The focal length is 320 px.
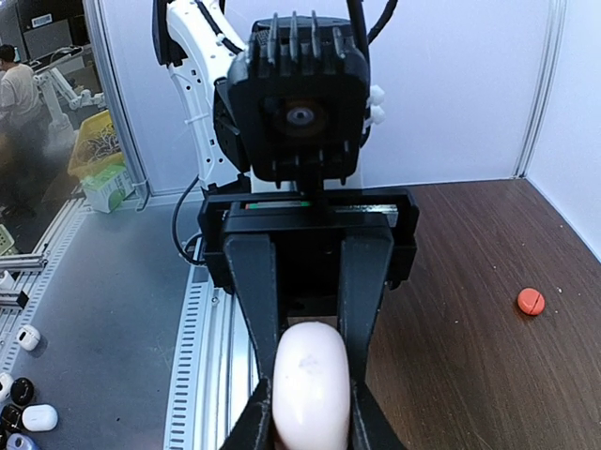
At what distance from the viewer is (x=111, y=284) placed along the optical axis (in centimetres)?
50.6

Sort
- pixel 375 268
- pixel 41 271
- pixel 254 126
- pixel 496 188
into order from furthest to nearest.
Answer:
pixel 496 188, pixel 41 271, pixel 375 268, pixel 254 126

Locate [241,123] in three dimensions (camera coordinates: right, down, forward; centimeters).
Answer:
(-1.7, -2.7, 8.2)

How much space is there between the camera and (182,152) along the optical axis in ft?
2.198

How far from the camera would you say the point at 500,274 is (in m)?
0.489

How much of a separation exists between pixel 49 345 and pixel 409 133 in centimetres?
85.4

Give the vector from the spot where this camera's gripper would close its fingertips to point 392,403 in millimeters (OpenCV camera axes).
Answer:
(108, 171, 252)

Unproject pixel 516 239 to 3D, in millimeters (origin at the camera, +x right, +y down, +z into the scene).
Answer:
(430, 33, 551)

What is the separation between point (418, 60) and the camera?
0.582 metres

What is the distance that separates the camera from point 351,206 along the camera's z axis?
0.455 feet

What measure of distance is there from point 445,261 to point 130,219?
0.660 m

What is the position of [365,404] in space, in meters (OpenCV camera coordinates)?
(0.016, 0.047, 0.073)

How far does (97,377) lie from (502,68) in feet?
3.297

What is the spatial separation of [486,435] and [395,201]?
363 mm

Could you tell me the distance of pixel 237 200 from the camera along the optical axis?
143mm

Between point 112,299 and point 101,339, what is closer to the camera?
point 101,339

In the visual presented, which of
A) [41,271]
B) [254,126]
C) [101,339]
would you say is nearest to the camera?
[254,126]

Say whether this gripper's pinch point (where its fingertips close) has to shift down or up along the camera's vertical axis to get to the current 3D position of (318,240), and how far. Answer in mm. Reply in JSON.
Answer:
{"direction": "up", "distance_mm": 47}

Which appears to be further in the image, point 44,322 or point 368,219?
point 44,322

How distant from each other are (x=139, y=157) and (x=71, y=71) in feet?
2.018

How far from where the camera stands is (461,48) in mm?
564

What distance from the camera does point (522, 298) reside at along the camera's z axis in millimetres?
428

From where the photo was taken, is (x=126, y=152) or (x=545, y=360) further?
(x=126, y=152)

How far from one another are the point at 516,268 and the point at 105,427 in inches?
27.96

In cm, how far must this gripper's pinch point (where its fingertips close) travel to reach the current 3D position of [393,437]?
3.9

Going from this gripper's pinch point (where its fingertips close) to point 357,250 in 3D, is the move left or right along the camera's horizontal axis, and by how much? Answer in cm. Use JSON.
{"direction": "right", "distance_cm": 1.8}

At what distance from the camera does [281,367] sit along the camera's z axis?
0.246ft
